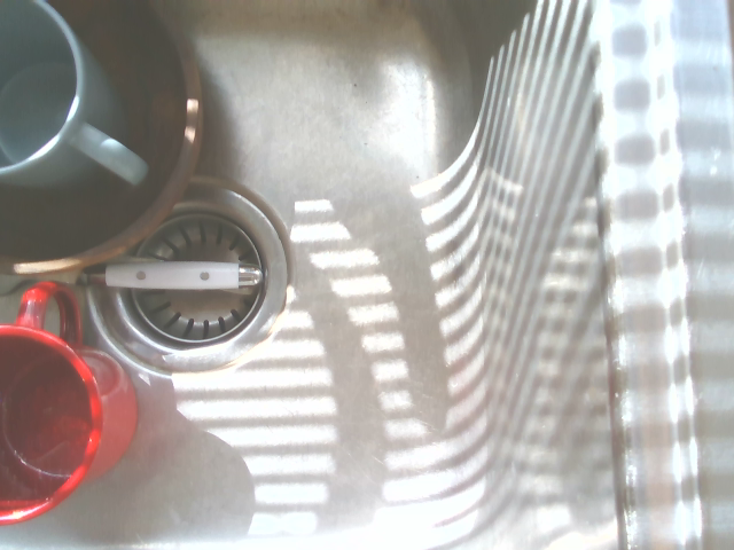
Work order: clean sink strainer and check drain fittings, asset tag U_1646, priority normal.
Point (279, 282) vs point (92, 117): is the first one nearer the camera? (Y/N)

N.

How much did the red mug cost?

The photo can't tell me what the mug cost.

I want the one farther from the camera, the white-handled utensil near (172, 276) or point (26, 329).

white-handled utensil near (172, 276)

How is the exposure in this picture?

Bright and washed out in places

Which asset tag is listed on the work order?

The asset tag listed is U_1646.

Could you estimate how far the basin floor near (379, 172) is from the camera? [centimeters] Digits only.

40.5

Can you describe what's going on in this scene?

This is a view down into a metal sink holding a red mug, a pale mug resting in a round brown pan or bowl, and a utensil with a white handle lying over the drain. Sunlight falls across the sink in a pattern of stripes.

